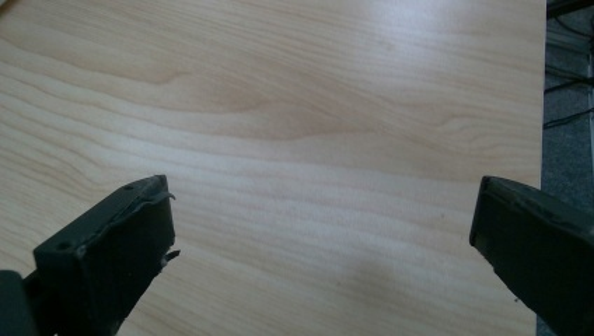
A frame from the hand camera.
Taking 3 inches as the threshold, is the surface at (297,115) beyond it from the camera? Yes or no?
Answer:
Yes
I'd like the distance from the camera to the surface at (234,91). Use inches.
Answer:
About 6.6 inches
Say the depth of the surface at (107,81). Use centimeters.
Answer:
About 16.7 centimeters
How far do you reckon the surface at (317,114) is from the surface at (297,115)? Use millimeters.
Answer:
About 11 millimeters
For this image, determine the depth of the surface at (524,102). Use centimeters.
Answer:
About 17.0 centimeters
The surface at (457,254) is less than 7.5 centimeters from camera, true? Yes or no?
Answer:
No
